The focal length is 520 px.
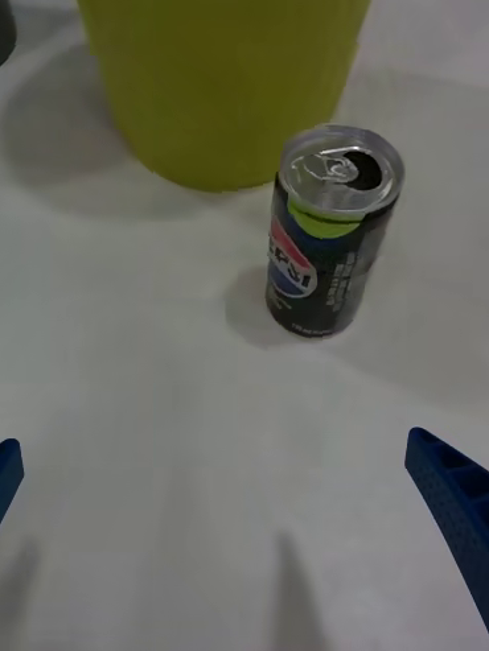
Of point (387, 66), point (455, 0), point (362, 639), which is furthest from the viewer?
point (455, 0)

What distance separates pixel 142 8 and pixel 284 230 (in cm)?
12.7

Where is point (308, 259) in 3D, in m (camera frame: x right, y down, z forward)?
(0.028, -0.029, 0.228)

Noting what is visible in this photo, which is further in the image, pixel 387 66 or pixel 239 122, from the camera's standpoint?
pixel 387 66

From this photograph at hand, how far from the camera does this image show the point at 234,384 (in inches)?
10.75

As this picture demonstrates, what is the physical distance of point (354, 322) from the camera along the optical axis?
0.963 feet

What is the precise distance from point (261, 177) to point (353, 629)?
25.5cm

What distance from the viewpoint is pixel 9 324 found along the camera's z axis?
0.950ft

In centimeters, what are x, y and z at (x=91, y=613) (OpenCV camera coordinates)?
(-6.3, 11.8, 21.3)

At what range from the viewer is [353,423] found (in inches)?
10.38

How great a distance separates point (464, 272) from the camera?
312mm

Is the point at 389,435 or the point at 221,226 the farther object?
the point at 221,226

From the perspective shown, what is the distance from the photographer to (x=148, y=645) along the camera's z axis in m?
0.208

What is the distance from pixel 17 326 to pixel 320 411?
17.4 cm

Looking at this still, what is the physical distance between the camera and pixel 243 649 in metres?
0.210

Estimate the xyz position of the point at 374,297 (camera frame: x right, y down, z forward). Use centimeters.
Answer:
(7.4, -1.6, 30.2)

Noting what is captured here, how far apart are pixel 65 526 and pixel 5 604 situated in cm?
3.7

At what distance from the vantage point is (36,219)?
0.332 meters

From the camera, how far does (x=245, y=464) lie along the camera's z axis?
0.251 meters

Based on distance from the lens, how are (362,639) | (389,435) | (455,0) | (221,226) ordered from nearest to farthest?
(362,639)
(389,435)
(221,226)
(455,0)

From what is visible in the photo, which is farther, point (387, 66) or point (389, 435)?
point (387, 66)

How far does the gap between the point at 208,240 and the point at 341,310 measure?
0.103 m

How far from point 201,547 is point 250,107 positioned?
0.228 m
